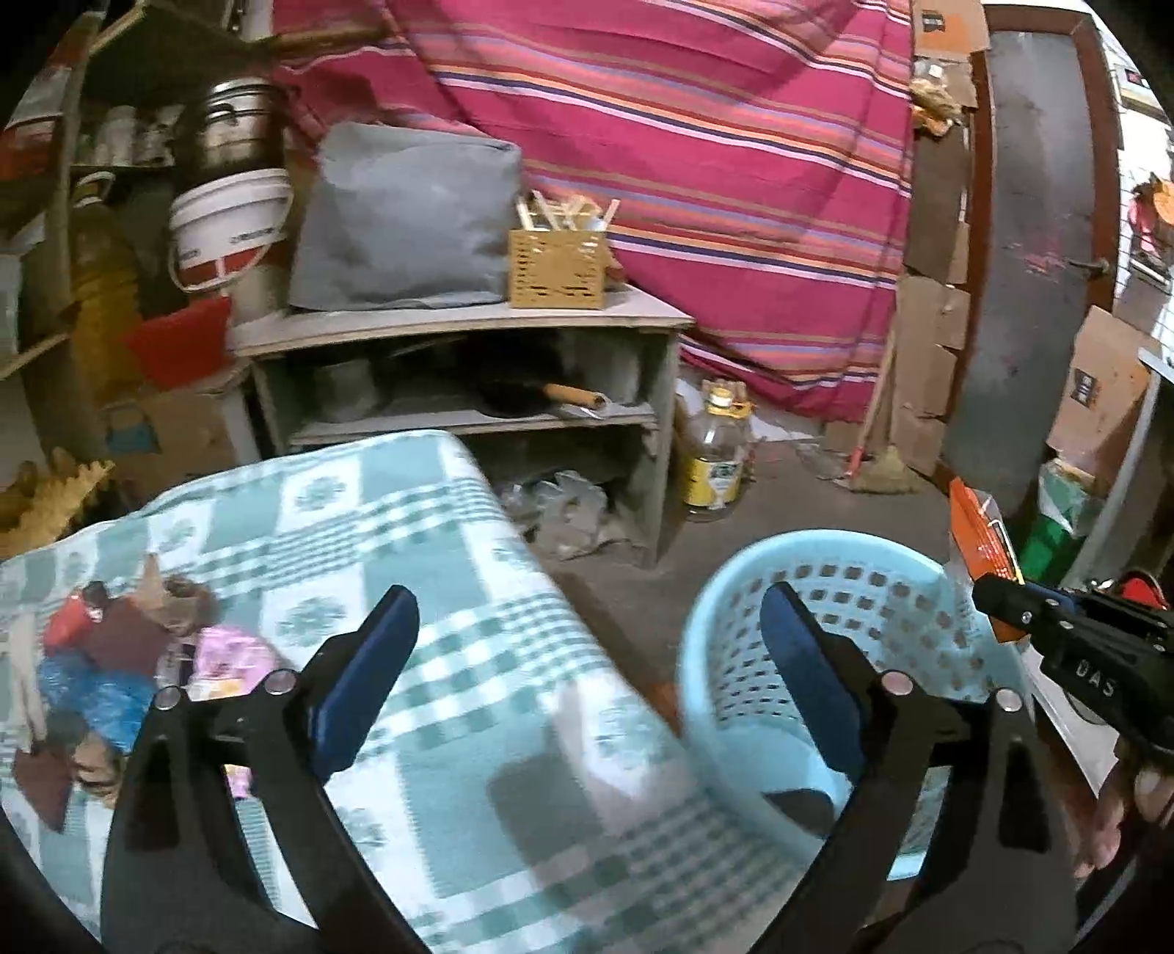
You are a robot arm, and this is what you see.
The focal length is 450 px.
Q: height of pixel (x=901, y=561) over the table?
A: It's 0.0 in up.
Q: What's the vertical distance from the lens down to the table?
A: It's 8.3 in up.
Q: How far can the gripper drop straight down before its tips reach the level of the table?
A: The tips are 4.4 in up.
